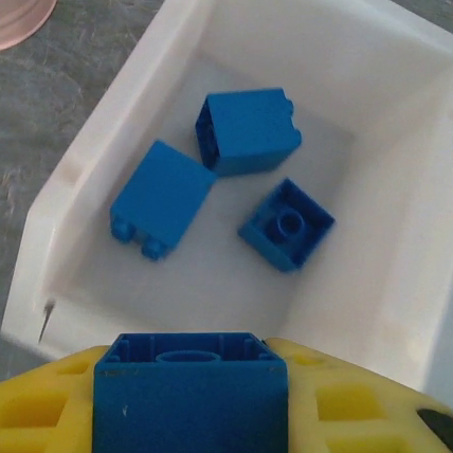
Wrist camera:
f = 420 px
[request] To grasp the blue brick near x=247, y=134, what opening width is needed? I need it in cm. Format: JSON
[reply] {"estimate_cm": 4.8}
[request] How far is the blue lego near x=181, y=397 located from the blue brick near x=247, y=134? I need it in cm. Format: JSON
[reply] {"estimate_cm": 14.1}
[request] Looking at this photo, what's the depth of the blue lego near x=181, y=397? I need it in cm. Format: JSON
[reply] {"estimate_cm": 6.6}
